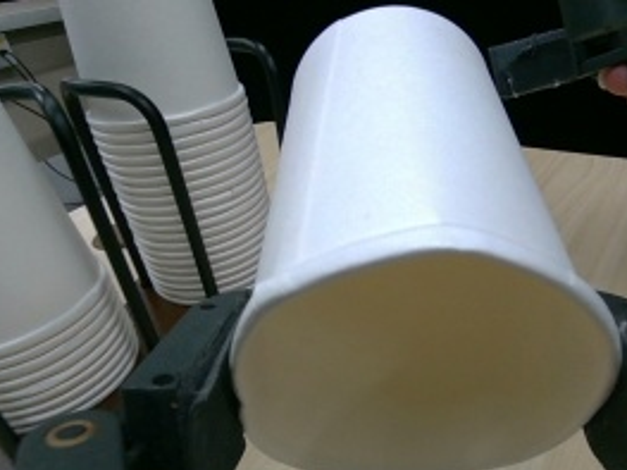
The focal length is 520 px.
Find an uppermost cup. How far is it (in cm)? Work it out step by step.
Location: (146, 44)
Opposite edges: (75, 57), (230, 57)
Size in pixels = 230 - 75 = 155 px
Physical size: about 6.4 cm
Depth = focal length * physical size / size in pixels = 520 * 6.4 / 155 = 21.5 cm
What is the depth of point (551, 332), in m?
0.07
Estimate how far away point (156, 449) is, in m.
0.07
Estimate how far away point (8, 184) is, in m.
0.18
